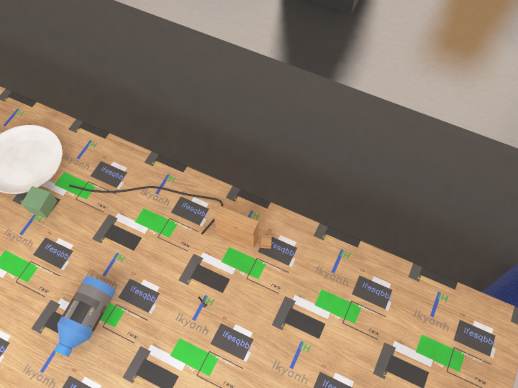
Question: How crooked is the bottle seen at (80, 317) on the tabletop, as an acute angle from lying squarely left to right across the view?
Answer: 68°

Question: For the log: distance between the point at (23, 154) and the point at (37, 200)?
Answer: 16.3 cm

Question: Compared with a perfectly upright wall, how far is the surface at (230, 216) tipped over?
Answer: 90°

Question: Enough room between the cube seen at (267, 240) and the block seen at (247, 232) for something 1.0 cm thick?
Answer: No

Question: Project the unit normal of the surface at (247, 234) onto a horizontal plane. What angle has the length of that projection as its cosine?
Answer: 0°

